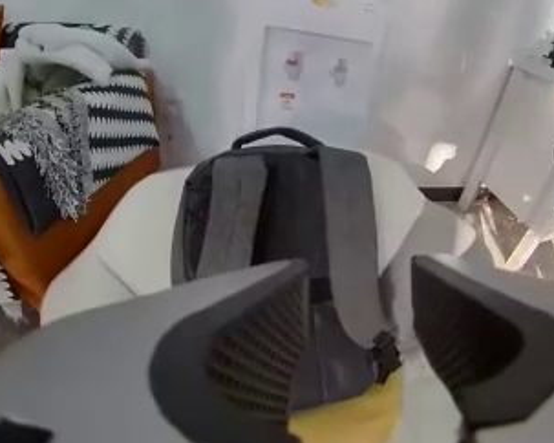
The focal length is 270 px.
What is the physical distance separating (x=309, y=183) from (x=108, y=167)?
47.2cm

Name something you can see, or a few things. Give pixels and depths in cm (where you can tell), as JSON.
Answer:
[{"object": "water dispenser", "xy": [320, 57]}, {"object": "backpack", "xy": [284, 233], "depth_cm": 35.6}]

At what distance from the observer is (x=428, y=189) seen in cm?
114.2

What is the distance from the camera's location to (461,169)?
1089 millimetres

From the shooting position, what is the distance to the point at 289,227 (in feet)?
1.164

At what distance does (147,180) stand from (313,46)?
429 mm

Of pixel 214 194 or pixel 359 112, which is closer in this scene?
pixel 214 194

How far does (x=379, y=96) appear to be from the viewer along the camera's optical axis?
0.842 m

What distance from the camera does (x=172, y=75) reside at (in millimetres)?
801

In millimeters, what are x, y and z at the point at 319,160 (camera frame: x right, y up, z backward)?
(53, 78, -349)

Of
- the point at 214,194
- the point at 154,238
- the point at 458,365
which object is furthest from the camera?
the point at 154,238

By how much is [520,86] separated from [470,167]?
448 mm

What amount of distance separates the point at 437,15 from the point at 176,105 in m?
0.953

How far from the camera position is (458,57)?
2.390 feet

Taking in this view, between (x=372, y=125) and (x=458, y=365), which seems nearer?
(x=458, y=365)

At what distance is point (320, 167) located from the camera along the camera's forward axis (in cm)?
34.3

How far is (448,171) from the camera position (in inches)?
42.86

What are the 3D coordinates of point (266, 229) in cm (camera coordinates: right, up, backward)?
(-1.4, -1.0, -36.0)
